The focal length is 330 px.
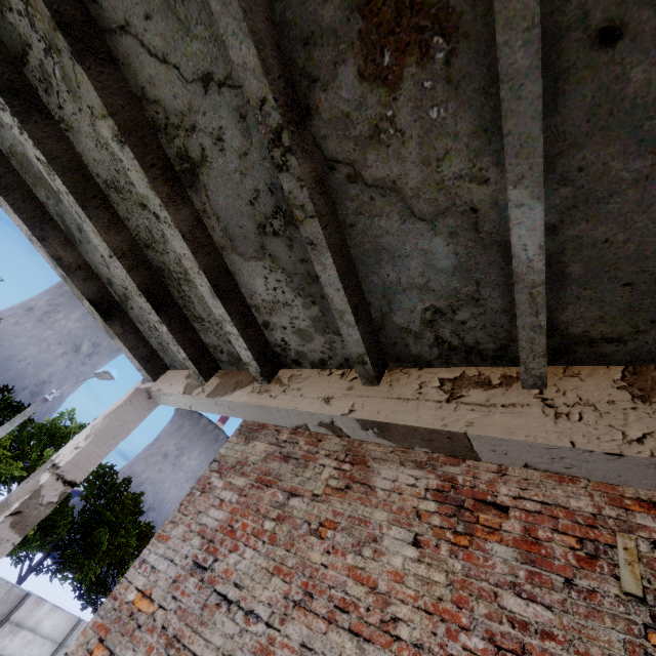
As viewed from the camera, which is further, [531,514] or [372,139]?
[531,514]

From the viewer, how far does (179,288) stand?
11.8ft

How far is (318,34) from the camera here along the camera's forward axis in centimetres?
184

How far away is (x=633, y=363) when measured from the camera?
90.7 inches

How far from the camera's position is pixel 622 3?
1.41 metres

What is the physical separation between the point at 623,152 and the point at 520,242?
2.06 ft

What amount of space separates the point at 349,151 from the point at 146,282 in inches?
100

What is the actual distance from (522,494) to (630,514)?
633 mm

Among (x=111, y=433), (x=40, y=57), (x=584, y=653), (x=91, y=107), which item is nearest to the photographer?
(x=584, y=653)

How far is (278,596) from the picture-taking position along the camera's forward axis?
2.55 metres

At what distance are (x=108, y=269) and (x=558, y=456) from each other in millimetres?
4673

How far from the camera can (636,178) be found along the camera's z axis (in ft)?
5.66

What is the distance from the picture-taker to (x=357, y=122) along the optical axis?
2035mm

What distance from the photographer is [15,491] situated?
3.58m

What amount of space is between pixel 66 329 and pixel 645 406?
89421 mm

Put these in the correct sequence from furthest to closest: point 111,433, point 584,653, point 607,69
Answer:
point 111,433 > point 584,653 > point 607,69

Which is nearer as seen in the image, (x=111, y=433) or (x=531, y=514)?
(x=531, y=514)

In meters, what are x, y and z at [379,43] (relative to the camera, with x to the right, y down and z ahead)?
(0.28, -1.54, 1.77)

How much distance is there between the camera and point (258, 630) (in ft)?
7.89

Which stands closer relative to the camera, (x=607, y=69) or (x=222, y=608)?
(x=607, y=69)

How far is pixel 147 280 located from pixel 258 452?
2293mm

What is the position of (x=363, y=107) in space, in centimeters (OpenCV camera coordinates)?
(21, -133, 197)

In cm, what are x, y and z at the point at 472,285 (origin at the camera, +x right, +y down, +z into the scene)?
(105, -31, 239)
